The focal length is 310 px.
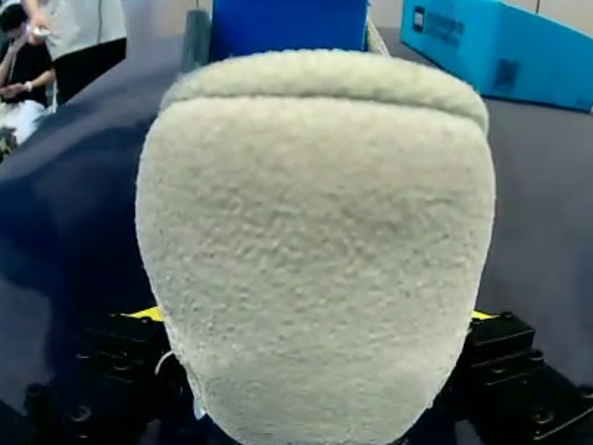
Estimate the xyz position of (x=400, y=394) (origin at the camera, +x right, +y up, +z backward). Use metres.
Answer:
(0.023, -0.040, -0.061)

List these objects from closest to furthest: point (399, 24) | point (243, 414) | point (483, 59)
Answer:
point (243, 414)
point (483, 59)
point (399, 24)

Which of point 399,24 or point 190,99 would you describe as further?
point 399,24

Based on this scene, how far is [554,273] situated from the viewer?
144 millimetres

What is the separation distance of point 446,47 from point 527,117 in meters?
0.191

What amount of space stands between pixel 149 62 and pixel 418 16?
0.552m

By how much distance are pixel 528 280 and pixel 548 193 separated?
11.0 cm

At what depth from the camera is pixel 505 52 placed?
30.0 cm

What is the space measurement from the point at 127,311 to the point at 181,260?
11.6 cm

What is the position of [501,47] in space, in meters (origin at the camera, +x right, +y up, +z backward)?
(0.272, 0.224, -0.296)

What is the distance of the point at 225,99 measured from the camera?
0.046 meters

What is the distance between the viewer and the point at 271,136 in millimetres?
45

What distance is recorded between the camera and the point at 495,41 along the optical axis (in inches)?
11.59

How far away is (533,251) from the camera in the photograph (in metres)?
0.158

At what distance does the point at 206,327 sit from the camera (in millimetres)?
58

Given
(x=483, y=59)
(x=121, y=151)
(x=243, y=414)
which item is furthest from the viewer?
(x=483, y=59)

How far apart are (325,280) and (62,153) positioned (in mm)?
338

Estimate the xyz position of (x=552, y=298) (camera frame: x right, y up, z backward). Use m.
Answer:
(0.147, -0.050, -0.132)

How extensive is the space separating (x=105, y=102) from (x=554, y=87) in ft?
2.257

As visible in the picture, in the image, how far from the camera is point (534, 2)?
3.549ft

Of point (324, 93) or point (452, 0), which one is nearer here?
point (324, 93)

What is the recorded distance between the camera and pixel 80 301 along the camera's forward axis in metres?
0.141

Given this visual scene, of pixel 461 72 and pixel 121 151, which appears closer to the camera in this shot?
pixel 121 151
